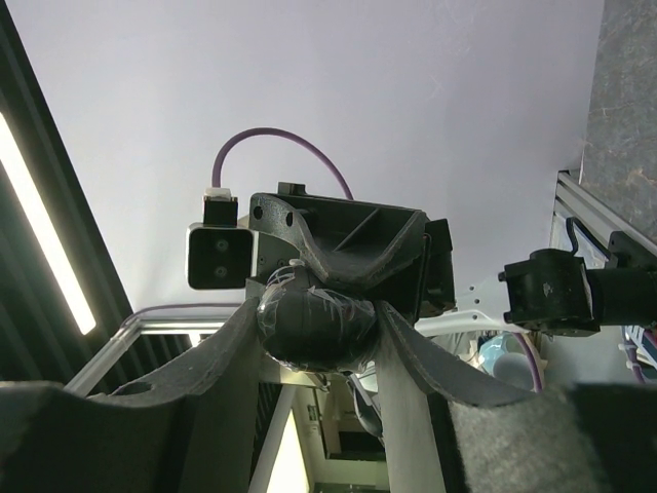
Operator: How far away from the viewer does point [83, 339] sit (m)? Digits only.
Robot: 2.209
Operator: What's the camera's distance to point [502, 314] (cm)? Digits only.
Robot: 44.0
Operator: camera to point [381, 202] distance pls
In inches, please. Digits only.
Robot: 29.7
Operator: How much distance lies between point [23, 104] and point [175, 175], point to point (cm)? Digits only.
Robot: 164.1
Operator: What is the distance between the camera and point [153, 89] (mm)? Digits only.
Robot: 718
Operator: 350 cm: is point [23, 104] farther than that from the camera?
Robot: No
